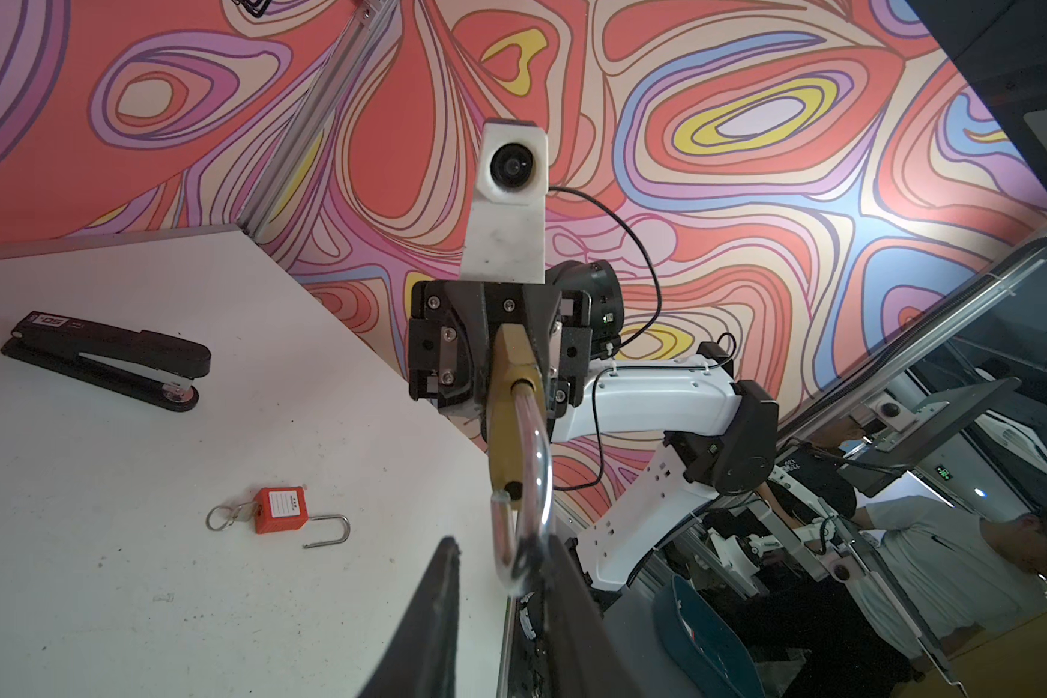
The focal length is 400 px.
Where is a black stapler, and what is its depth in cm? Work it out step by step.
Location: (145, 366)
Edges: (96, 385), (116, 327)
Size in pixels = √((116 − 96)² + (385 − 327)²) = 61 px
True size ≈ 5.9 cm
Depth = focal length × true size / size in pixels = 400 × 5.9 / 61 = 38.7 cm
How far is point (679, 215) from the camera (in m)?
0.69
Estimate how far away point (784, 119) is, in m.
0.63
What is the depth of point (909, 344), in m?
0.69
